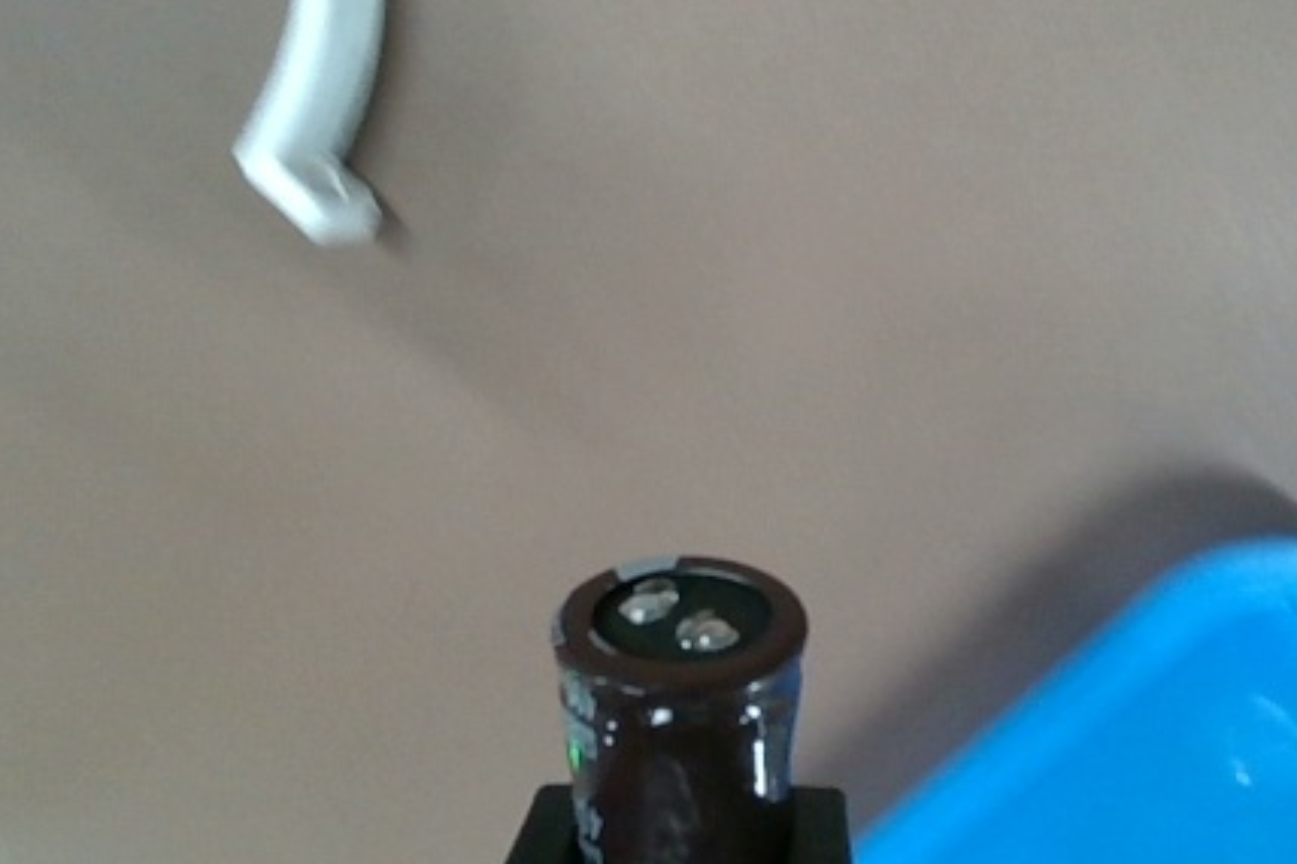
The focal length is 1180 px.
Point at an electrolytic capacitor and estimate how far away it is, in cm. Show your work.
Pixel: (683, 759)
Endpoints: (574, 818), (792, 818)
Span in pixels = 792 - 574 = 218 px
Physical span ~ 2.6 cm
Distance = focal length * physical span / span in pixels = 1180 * 2.6 / 218 = 14.1 cm
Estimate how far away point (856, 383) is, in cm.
29.6
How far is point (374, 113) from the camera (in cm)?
29.1
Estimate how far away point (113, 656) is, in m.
0.36
